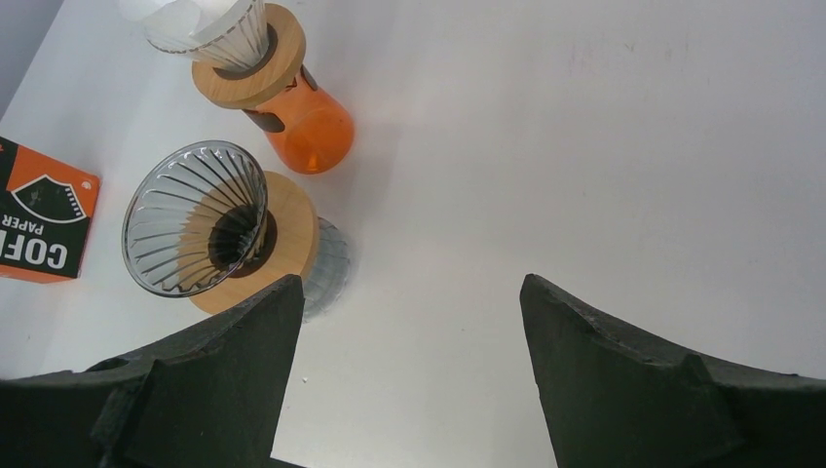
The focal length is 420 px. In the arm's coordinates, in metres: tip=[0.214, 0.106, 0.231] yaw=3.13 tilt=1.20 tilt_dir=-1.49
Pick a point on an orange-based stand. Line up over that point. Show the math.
Orange-based stand: at (302, 119)
Going straight down, the gripper lands at: (473, 331)
Gap right in the image ≈ -0.146 m
Gap up in the image ≈ 0.190 m
Image right, in the arm's axes = (cos(yaw), sin(yaw)) = (cos(3.13), sin(3.13)) = (-1.000, 0.012)
Image up, in the arm's axes = (-sin(yaw), cos(yaw)) = (-0.012, -1.000)
Move = gap right × image right + gap up × image up = -0.146 × (-1.000, 0.012) + 0.190 × (-0.012, -1.000) = (0.144, -0.192) m
Target = tip + move = (0.214, 0.106) + (0.144, -0.192) = (0.358, -0.086) m
Length of the move = √(0.144² + (-0.192)²) = 0.240 m
Lined up before moving (within 0.02 m)? 0.240 ≥ 0.02, so no
